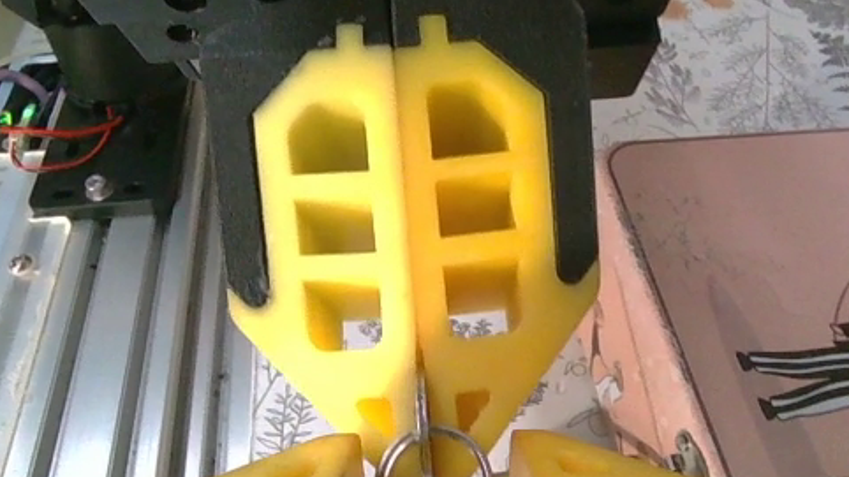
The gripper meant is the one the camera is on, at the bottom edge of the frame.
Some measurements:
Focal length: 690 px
(1) my fingertips and the small metal clasp at [680, 449], less than 200 mm apart? Return a boolean.
Solution: true
